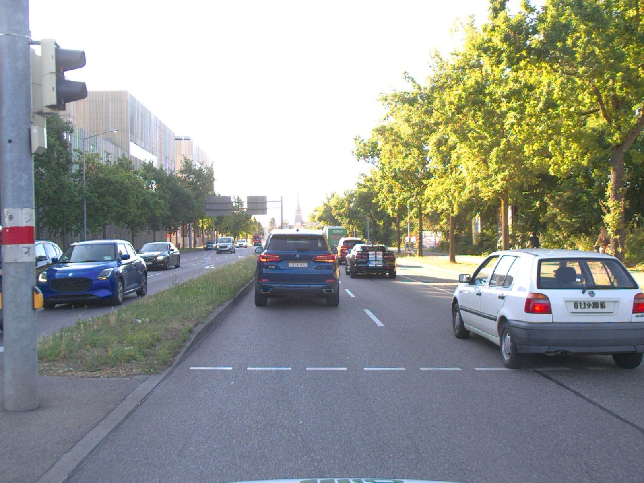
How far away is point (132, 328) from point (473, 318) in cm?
495

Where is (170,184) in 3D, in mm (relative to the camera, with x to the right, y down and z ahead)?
(-18122, -6541, 77670)

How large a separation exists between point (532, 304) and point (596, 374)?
1.12 m

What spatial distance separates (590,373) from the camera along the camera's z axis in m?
7.61

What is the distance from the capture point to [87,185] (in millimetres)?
55668

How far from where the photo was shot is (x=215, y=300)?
14013 mm

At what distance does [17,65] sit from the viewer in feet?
18.6

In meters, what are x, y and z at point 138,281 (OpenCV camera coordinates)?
(-4.70, 0.98, 16.61)

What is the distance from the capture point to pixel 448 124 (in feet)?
89.0

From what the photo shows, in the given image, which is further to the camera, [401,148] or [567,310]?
[401,148]

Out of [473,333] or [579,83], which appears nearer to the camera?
[473,333]

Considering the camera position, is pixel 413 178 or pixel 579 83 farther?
pixel 413 178

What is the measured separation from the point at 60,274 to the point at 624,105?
609 inches

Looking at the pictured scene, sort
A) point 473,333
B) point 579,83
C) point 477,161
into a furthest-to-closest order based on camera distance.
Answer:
point 477,161, point 579,83, point 473,333

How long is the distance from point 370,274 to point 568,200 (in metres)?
14.0

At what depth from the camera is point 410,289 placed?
2024 centimetres

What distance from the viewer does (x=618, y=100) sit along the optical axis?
18.4m

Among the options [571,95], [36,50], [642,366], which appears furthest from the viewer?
[571,95]

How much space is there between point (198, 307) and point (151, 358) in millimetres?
4716

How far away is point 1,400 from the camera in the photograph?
236 inches

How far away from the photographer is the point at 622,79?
1547cm

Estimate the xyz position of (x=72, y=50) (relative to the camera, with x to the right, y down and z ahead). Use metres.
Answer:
(-2.23, -1.63, 5.77)

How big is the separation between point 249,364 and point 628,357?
4367 millimetres
